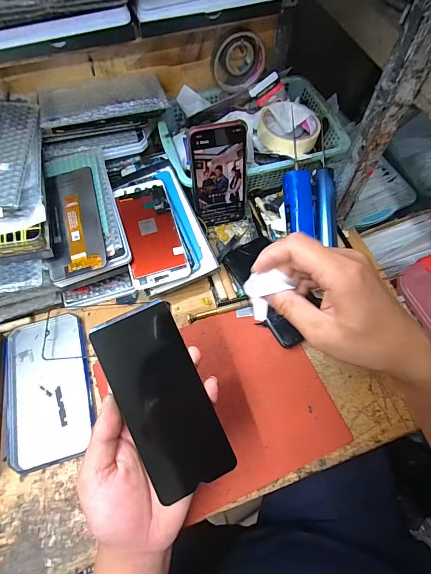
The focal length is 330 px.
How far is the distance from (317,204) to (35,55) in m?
0.391

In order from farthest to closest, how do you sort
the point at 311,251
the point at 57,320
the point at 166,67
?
the point at 166,67 → the point at 57,320 → the point at 311,251

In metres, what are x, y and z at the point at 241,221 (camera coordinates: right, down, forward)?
(0.040, -0.102, 0.506)

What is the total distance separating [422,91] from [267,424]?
39.1cm

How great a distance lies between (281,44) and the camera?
1.660 ft

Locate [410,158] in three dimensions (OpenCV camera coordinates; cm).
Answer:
(39.8, -26.2, 66.6)

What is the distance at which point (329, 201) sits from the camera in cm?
45.6

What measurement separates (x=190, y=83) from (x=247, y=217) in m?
0.231

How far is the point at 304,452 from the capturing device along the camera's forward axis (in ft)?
1.210

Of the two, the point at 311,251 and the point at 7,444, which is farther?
the point at 7,444

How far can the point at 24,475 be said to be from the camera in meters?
0.361

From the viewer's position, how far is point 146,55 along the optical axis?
18.21 inches

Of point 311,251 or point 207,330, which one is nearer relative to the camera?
point 311,251

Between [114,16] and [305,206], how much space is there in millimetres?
307

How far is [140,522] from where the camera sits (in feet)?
0.820

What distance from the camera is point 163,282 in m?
0.418

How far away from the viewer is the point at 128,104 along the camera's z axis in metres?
0.435

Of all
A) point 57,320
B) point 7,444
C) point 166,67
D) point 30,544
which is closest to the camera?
point 30,544

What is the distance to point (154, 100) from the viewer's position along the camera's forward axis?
1.441 feet

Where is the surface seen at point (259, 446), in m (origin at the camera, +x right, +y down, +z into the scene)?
(0.050, 0.180, 0.369)

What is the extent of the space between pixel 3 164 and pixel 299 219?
0.366 m

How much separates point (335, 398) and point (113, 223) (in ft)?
1.146

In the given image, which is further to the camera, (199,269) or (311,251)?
(199,269)
